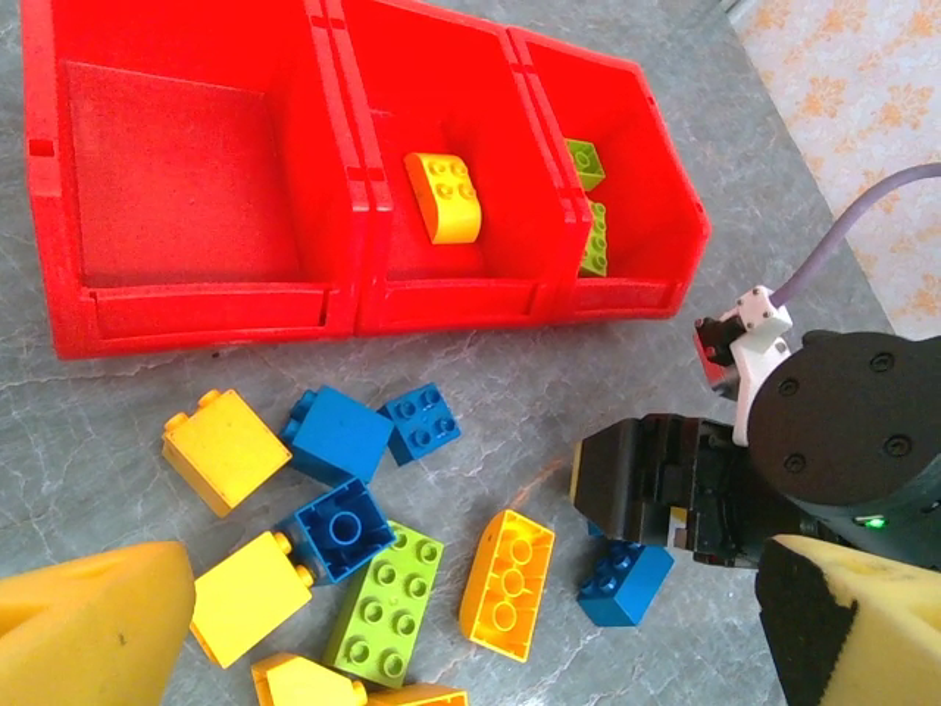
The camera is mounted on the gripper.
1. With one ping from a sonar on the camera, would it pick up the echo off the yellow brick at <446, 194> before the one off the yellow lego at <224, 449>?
No.
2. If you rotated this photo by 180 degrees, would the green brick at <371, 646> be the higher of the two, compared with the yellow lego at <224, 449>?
Yes.
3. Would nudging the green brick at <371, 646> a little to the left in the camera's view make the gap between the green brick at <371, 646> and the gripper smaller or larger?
Larger.
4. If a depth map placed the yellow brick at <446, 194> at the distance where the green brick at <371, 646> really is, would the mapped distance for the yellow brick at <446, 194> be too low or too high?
Too low.
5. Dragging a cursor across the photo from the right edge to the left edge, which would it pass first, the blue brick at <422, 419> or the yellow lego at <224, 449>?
The blue brick.
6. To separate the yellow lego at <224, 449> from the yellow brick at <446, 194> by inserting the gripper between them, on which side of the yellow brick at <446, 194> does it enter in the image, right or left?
Left.
